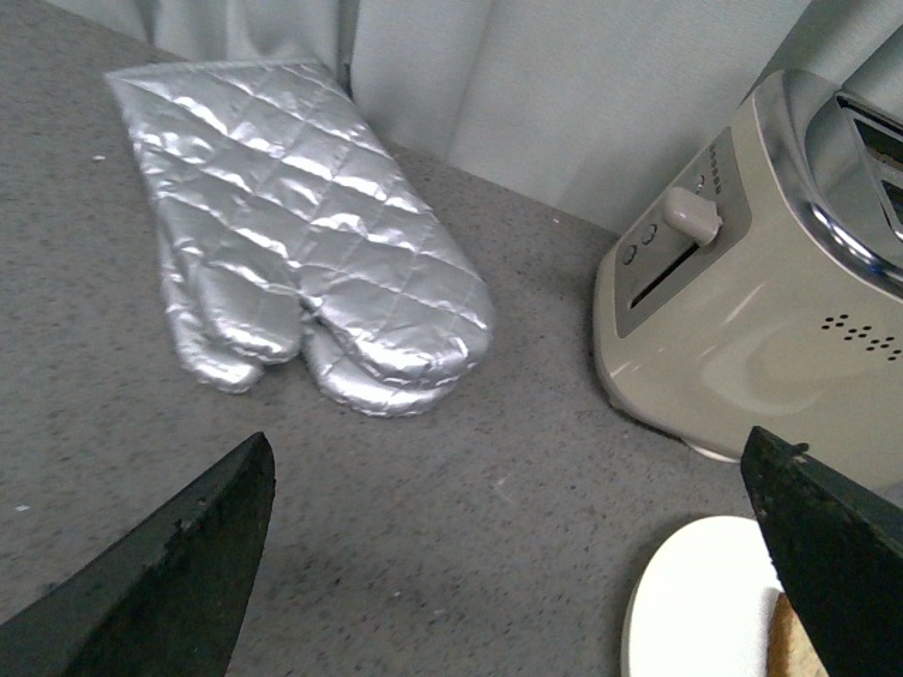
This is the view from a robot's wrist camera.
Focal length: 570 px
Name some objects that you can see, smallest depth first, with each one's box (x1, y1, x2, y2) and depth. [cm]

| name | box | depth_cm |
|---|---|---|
| beige toaster | [594, 72, 903, 487] | 26.5 |
| silver quilted oven mitt | [107, 62, 494, 415] | 33.1 |

